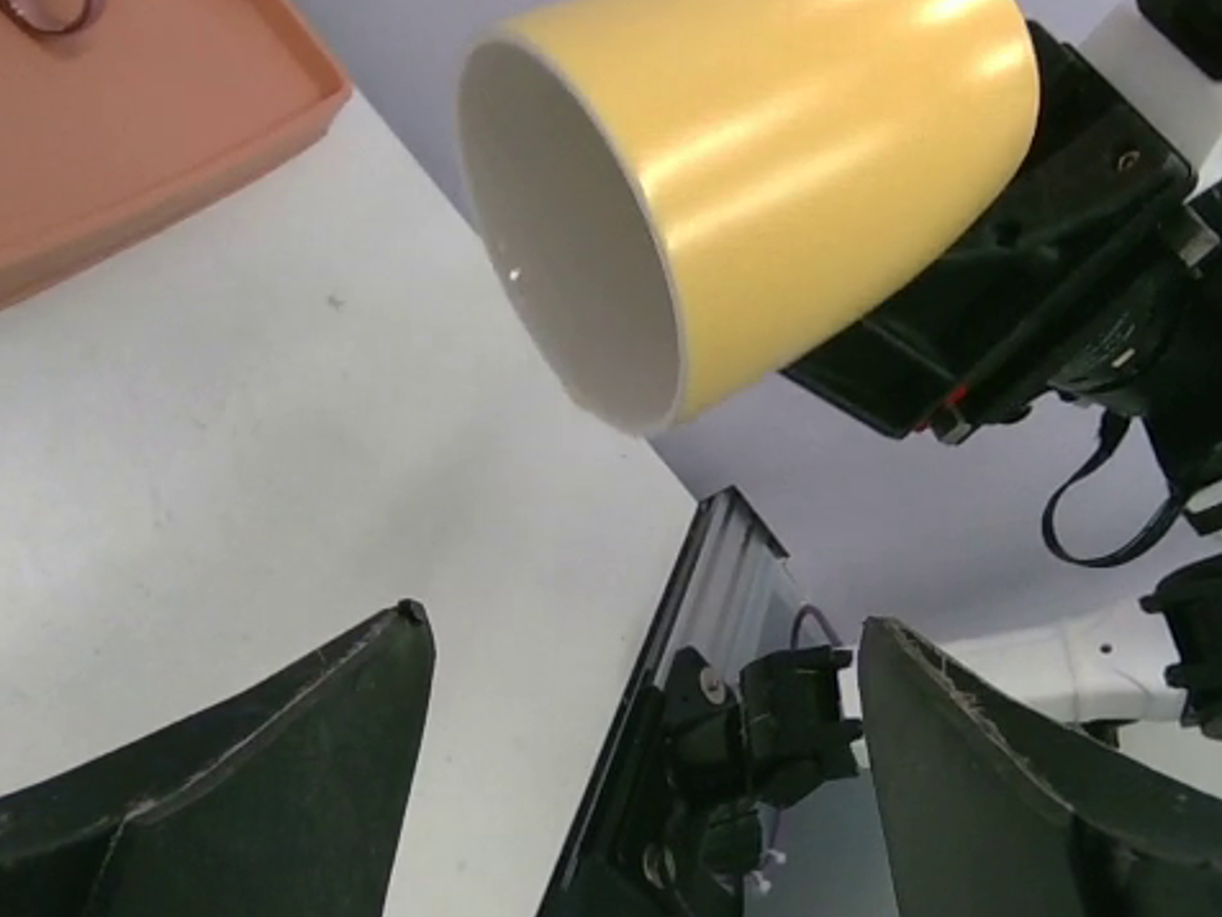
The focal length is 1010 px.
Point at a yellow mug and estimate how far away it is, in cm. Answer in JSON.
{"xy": [725, 147], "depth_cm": 16.3}
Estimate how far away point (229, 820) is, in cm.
8.6
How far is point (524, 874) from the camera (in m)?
0.570
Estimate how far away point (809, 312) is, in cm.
18.9
